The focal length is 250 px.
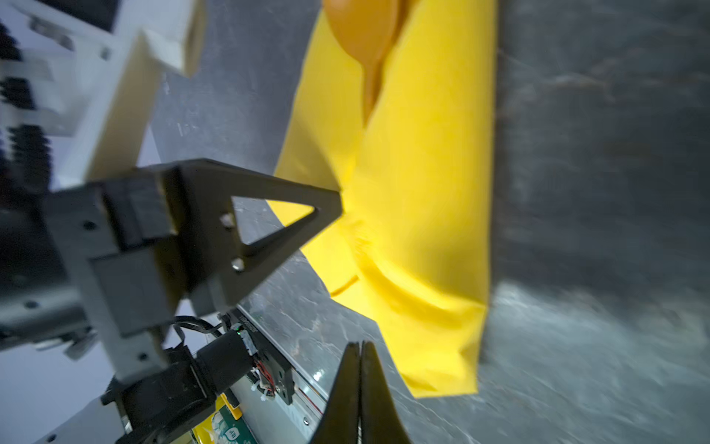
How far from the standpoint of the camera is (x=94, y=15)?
0.282ft

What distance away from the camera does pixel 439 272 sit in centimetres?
10.6

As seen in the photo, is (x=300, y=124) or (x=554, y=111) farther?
(x=300, y=124)

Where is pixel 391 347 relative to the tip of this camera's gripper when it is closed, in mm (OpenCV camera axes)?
(17, 12, 30)

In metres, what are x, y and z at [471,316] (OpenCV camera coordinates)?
(0.047, 0.040, 0.104)

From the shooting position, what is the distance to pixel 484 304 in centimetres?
10.2

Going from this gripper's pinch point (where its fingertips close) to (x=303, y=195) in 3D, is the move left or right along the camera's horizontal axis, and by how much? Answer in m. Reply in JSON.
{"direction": "left", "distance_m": 0.030}

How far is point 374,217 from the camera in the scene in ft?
0.422

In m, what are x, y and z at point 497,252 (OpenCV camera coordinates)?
(0.058, 0.015, 0.104)

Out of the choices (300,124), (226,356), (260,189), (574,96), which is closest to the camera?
(574,96)

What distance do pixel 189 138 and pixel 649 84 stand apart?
1.271ft

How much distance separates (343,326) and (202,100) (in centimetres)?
25.1

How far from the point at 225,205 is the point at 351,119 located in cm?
7.4

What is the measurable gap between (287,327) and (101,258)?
0.224 meters

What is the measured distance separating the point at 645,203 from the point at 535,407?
9.4 centimetres

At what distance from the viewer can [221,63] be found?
209 millimetres

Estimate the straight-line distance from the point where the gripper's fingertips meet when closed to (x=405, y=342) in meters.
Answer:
0.034

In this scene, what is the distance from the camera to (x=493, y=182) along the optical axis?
0.321 ft

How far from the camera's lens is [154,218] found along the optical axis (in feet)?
0.275

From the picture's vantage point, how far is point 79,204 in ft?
0.243

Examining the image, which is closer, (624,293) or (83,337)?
(624,293)

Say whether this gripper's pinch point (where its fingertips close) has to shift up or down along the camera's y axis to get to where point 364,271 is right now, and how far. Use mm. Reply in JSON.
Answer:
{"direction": "up", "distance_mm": 20}

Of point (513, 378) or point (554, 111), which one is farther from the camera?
point (513, 378)

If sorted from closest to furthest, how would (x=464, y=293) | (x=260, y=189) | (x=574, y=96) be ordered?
(x=574, y=96)
(x=464, y=293)
(x=260, y=189)

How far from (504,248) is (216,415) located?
76.1 cm

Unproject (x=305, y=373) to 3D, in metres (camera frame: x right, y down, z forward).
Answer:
(-0.061, 0.169, 0.282)

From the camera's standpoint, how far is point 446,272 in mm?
105
